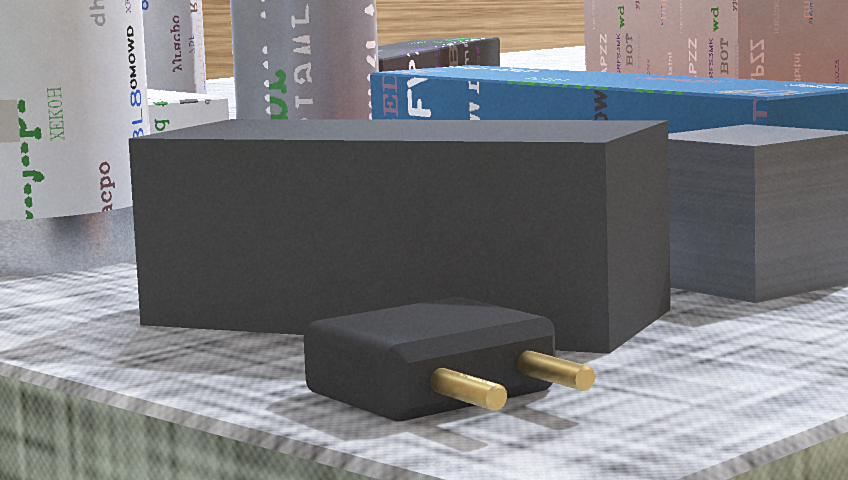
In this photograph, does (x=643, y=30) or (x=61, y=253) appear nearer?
(x=61, y=253)

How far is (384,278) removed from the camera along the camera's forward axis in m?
0.356

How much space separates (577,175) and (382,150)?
42mm

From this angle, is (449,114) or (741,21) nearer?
(449,114)

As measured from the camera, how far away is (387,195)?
0.352 metres

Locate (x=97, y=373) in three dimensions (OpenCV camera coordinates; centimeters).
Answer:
(-6.5, 2.6, 33.8)

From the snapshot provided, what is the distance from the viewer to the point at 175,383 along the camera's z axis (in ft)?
1.072

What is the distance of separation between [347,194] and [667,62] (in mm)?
396

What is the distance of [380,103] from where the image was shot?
584 mm

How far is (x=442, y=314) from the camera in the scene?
31.4 cm

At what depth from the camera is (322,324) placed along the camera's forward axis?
310 mm

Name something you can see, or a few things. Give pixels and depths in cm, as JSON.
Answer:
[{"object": "plug", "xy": [435, 358], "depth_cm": 29.2}, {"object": "block", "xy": [404, 222], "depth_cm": 35.2}]

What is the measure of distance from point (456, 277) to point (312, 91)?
0.316m

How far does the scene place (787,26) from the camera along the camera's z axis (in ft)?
2.235

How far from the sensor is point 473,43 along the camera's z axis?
0.873 meters

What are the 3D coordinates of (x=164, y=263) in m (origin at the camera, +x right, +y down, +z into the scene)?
(-0.058, 0.005, 0.377)

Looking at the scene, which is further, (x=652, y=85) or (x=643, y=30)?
(x=643, y=30)

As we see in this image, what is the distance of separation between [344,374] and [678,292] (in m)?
0.122
